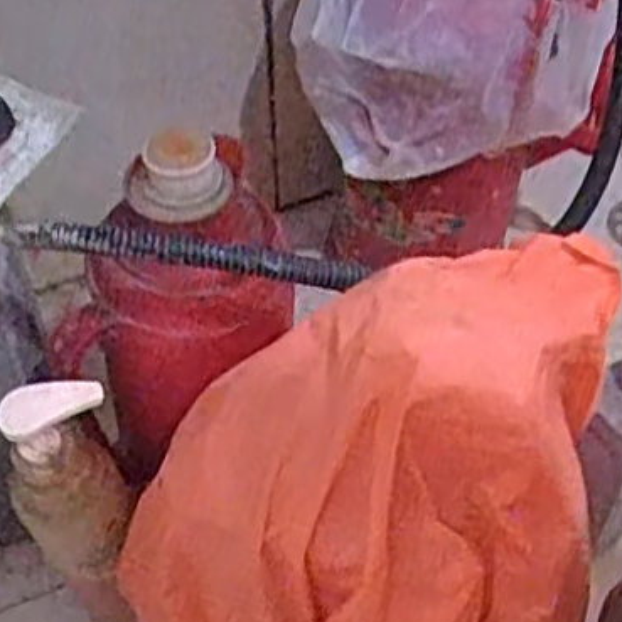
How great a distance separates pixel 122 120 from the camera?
89.6 centimetres

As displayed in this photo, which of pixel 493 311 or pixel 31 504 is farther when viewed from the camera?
pixel 31 504

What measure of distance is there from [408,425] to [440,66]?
34.5 cm

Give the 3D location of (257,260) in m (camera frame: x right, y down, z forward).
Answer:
(-0.025, -0.022, 0.483)

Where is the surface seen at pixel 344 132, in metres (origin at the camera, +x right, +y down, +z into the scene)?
(0.024, -0.129, 0.792)

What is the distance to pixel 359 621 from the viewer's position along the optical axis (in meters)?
0.464

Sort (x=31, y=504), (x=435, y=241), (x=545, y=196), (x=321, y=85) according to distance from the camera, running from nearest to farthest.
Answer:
(x=31, y=504)
(x=321, y=85)
(x=435, y=241)
(x=545, y=196)

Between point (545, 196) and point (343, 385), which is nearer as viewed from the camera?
point (343, 385)

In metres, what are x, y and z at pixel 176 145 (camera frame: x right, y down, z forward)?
(-0.069, -0.083, 0.543)

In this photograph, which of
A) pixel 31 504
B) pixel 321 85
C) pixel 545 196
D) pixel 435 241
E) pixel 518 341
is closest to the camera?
pixel 518 341

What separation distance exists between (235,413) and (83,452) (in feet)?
0.393

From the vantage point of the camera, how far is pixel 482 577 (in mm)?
464

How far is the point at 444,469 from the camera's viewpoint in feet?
1.462

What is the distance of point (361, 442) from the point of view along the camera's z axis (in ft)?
1.463

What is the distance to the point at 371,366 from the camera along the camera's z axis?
0.440 metres

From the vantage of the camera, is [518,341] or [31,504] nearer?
[518,341]

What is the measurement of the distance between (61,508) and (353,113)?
36.0cm

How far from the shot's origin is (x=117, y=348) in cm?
59.4

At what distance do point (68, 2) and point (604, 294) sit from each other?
497mm

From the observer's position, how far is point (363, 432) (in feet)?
1.460

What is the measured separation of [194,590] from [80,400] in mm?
116

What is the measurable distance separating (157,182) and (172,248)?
7.2 cm

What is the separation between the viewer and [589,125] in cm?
76.1
